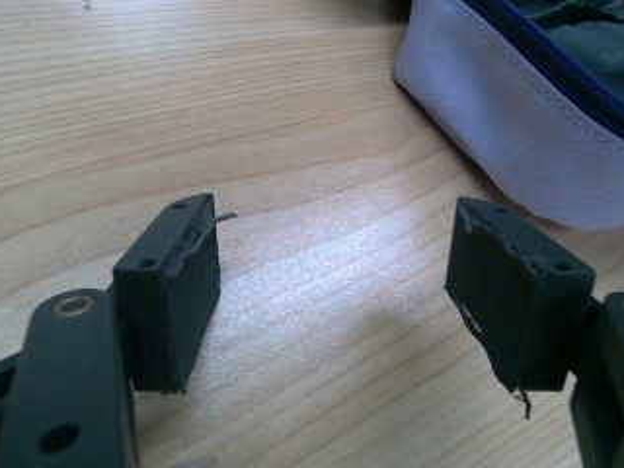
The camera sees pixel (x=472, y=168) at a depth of 15 centimetres.
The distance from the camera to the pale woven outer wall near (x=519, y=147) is 13 centimetres.
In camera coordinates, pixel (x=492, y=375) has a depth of 11 centimetres.
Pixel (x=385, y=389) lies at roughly 10 centimetres from the camera.
